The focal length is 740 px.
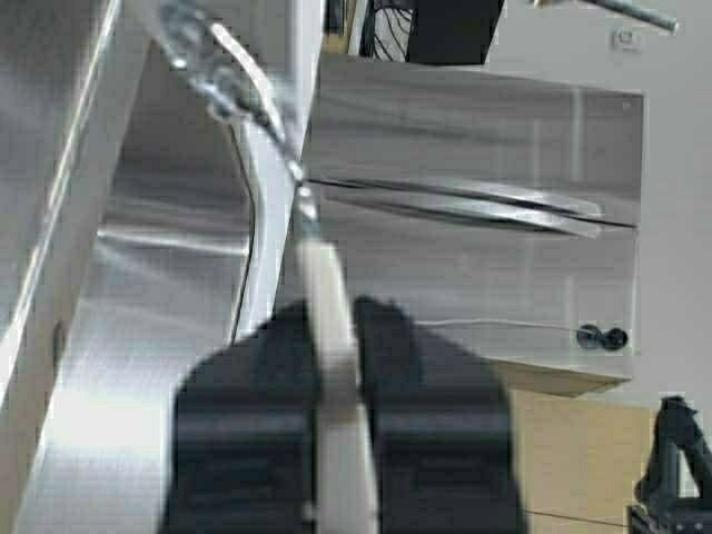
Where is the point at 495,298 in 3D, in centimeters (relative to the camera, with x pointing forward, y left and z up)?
(153.3, -28.7, -2.1)

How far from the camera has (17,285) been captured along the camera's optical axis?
0.794 ft

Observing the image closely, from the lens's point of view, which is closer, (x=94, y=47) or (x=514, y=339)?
(x=94, y=47)

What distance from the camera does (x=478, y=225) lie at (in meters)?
1.579

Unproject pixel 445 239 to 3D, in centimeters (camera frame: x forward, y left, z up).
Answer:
(158.5, -19.0, 10.5)

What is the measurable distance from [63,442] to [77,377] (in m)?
0.052

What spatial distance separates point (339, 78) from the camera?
1739 mm

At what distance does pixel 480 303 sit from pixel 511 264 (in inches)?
4.19

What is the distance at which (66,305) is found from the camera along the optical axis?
26.8cm

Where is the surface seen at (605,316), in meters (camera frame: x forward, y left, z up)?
(1.488, -0.501, -0.056)

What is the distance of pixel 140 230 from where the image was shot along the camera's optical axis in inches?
22.93

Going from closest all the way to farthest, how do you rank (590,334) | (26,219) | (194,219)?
(26,219)
(194,219)
(590,334)

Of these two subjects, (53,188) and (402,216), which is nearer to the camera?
(53,188)

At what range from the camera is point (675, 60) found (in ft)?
6.815

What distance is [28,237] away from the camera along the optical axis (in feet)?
0.813

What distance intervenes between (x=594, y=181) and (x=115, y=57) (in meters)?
1.437

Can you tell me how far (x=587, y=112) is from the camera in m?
1.648

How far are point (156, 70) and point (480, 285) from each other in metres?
1.192

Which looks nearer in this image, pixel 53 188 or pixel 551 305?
pixel 53 188

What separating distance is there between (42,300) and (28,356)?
0.063 ft

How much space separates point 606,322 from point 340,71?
833 millimetres

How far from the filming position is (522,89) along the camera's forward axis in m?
1.696

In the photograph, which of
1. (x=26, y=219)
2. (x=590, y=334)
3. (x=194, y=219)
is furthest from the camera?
(x=590, y=334)
